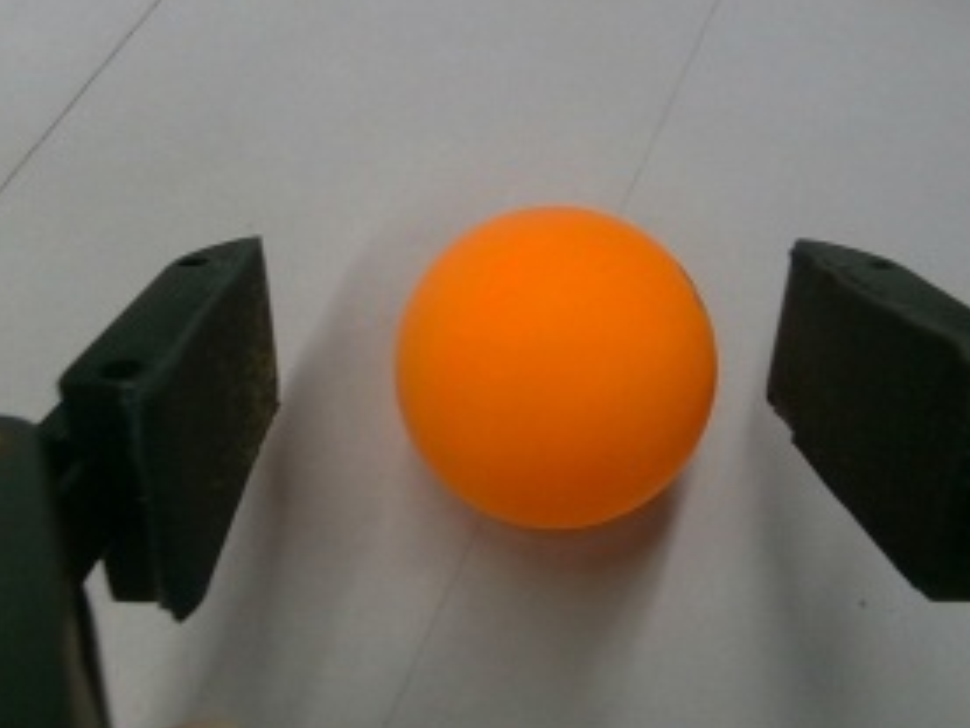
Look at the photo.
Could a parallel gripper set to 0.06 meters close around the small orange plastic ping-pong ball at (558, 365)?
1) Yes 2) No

1)

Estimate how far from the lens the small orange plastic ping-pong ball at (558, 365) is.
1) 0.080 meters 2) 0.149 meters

1)

